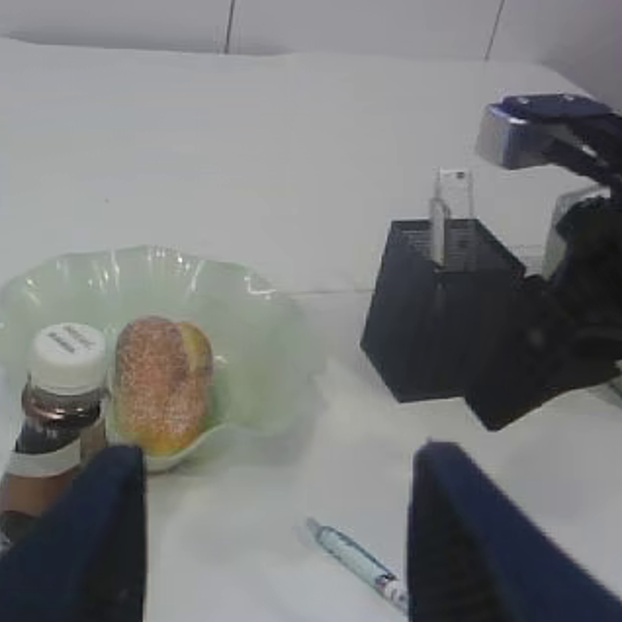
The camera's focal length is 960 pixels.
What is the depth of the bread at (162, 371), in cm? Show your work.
Physical span ≈ 8.6 cm
Edges: (158, 455), (165, 320)
Span in pixels = √((165 - 158)² + (455 - 320)²) = 135 px
Distance = focal length · physical span / span in pixels = 960 · 8.6 / 135 = 61.2 cm
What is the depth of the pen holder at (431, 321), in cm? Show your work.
Physical span ≈ 13.3 cm
Edges: (418, 400), (464, 220)
Span in pixels = √((464 - 418)² + (400 - 220)²) = 186 px
Distance = focal length · physical span / span in pixels = 960 · 13.3 / 186 = 68.6 cm
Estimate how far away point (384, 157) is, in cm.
106.5
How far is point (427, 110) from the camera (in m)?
1.214
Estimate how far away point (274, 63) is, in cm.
128.2
